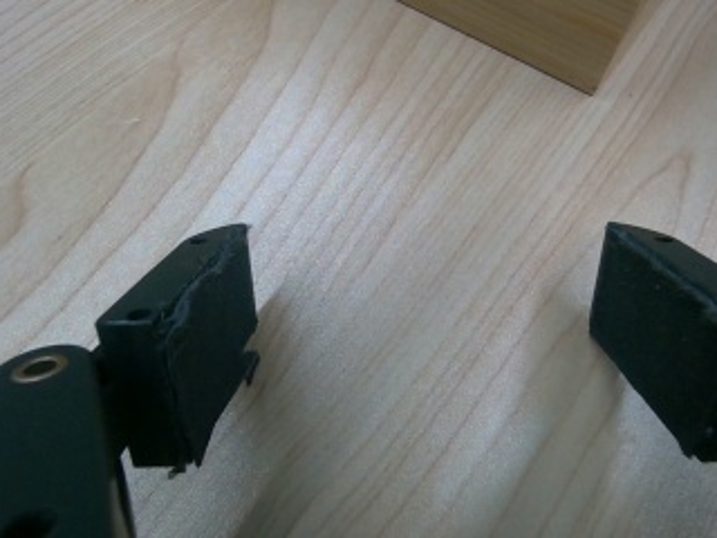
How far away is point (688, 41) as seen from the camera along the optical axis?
133 mm

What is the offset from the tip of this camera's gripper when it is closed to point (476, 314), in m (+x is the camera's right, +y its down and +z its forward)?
(0.007, 0.003, -0.010)

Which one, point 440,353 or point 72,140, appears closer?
point 440,353

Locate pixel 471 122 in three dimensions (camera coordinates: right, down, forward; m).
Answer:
(0.029, -0.038, 0.124)

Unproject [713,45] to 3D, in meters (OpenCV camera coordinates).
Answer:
(0.102, -0.064, 0.132)

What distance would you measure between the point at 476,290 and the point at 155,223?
0.075 meters

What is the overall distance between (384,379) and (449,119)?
69 millimetres

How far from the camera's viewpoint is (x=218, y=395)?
0.070 m

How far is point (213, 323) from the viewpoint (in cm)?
6.9

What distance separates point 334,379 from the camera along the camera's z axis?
0.320 feet

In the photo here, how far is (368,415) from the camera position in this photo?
3.71 inches

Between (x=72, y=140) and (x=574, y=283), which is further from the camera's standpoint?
(x=72, y=140)

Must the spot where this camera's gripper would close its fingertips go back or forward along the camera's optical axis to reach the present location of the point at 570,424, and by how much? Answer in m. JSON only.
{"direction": "back", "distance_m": 0.021}

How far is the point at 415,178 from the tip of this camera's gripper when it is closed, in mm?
29

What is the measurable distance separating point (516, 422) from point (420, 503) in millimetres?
24

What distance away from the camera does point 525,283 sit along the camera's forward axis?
4.10 inches

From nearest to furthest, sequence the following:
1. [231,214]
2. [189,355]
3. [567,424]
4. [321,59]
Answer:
[189,355] < [567,424] < [231,214] < [321,59]

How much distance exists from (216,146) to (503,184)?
0.072 metres

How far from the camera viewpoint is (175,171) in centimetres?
12.2

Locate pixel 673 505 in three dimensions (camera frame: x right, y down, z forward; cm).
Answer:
(5.7, 4.3, 8.4)

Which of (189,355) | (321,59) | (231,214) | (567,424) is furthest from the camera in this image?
(321,59)

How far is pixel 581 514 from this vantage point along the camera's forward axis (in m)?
0.084

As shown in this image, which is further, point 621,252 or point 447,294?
point 447,294

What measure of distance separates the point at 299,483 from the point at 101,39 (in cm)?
13.4

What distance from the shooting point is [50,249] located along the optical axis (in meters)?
0.114

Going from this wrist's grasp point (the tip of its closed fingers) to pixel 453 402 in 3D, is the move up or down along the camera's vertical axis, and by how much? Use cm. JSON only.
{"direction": "down", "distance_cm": 2.0}

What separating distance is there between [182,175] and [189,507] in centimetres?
7.4
